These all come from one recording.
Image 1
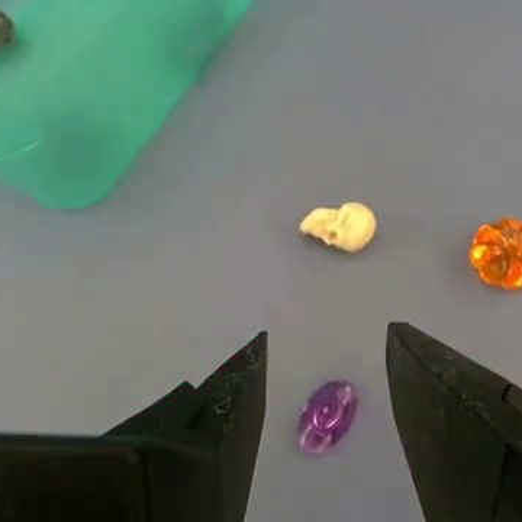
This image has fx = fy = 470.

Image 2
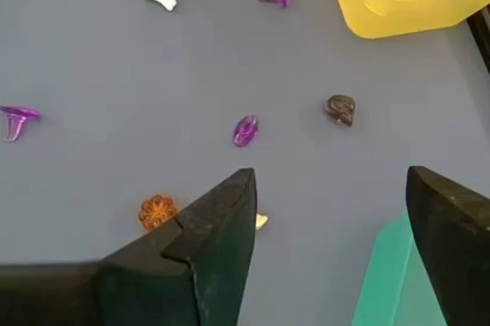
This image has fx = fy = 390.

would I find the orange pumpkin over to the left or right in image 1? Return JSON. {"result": "right"}
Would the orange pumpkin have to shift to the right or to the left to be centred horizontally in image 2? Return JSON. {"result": "right"}
